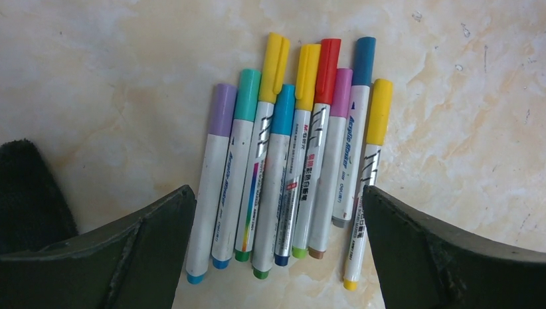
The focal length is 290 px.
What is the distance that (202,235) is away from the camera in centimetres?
17.5

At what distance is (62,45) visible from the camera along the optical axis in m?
0.161

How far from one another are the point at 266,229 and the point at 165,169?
7.3cm

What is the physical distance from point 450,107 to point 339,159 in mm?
92

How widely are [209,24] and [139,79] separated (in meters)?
0.052

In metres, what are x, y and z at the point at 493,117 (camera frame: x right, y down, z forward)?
(0.162, -0.027, 0.205)

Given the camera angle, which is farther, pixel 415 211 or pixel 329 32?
pixel 329 32

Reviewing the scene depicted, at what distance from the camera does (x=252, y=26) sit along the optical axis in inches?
6.88

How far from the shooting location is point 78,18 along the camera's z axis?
0.161 metres

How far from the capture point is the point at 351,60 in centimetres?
18.6

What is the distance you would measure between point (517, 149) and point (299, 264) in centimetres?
18.5

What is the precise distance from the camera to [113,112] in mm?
168

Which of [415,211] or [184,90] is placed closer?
[415,211]

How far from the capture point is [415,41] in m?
0.191

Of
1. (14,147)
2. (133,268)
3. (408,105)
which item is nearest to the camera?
(133,268)

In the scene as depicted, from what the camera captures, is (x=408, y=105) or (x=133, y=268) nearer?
(x=133, y=268)

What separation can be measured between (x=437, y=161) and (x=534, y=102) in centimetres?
9.0

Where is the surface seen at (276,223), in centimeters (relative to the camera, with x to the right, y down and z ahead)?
(0.2, 4.4, 18.1)

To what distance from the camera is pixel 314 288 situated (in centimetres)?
19.8

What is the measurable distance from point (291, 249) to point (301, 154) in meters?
0.063

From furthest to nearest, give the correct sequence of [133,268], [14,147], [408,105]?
[408,105]
[14,147]
[133,268]

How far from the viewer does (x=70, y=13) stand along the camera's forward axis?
6.31 inches

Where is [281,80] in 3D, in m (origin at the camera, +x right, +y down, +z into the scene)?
(0.005, -0.043, 0.169)
